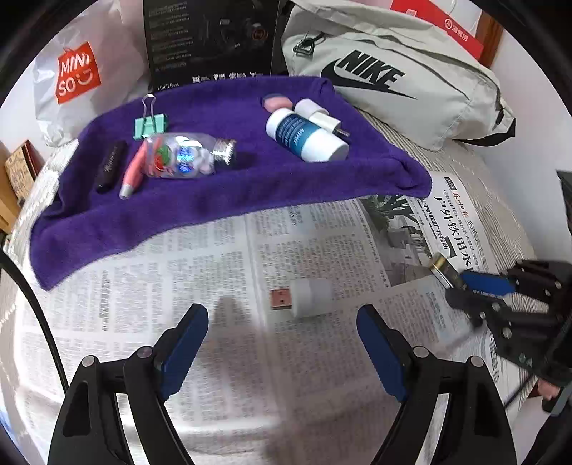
What's the z-distance of the Nike bag seen at (x=393, y=85) from the camera? (Unit: cm) -> The Nike bag seen at (x=393, y=85) sits about 21.1 centimeters away.
Give me the direct distance from the Nike bag seen at (x=393, y=85) to the purple towel seen at (x=214, y=200). (Unit: cm) -> 28.5 centimeters
If I drew a straight line from the spot at pixel (x=302, y=106) to the spot at pixel (x=205, y=284), how long would it be? (Unit: cm) -> Around 21.3 centimeters.
Give the depth of the purple towel seen at (x=214, y=200) relative to the camera. (Unit: cm) -> Roughly 14.1 centimeters from the viewpoint.
Check the photo: how much farther is the spot at pixel (x=380, y=137) than the spot at pixel (x=205, y=284)? (Unit: cm) -> It's 4.6 centimeters farther away.
Is the spot at pixel (x=446, y=232) more than 10 centimeters from where the picture was taken? Answer yes or no. -> yes
How do the spot at pixel (x=281, y=111) and the spot at pixel (x=364, y=285) compare, which is closer to the camera? -> Going with the spot at pixel (x=364, y=285).
